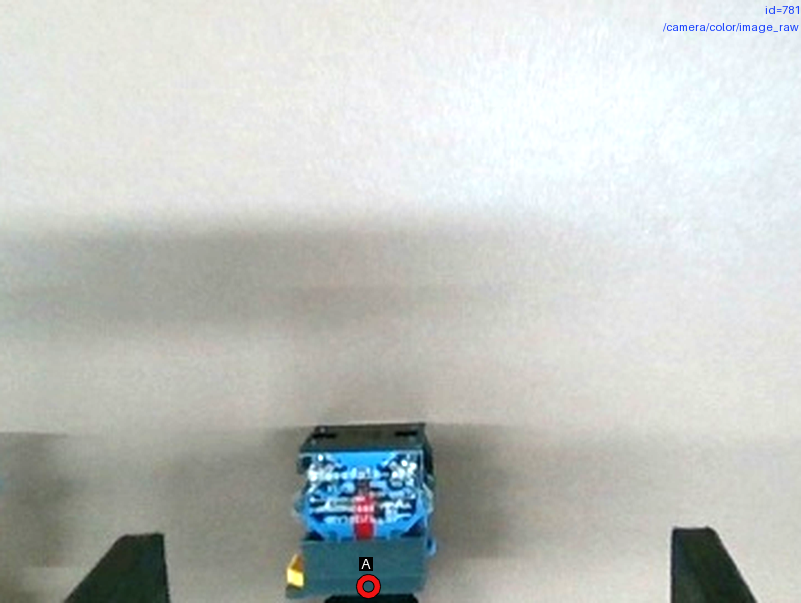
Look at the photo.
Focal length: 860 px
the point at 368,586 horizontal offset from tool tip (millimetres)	17 left
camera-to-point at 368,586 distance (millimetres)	223
